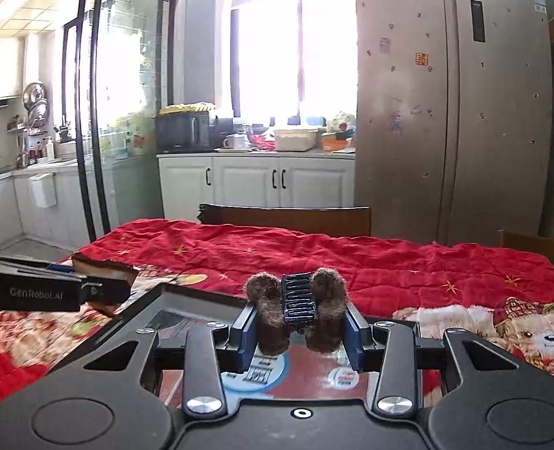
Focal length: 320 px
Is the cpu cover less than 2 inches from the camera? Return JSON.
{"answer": null}

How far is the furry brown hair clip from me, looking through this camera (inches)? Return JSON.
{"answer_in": 5.2}

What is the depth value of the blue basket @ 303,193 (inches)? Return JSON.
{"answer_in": null}

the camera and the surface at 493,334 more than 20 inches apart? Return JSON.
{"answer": false}

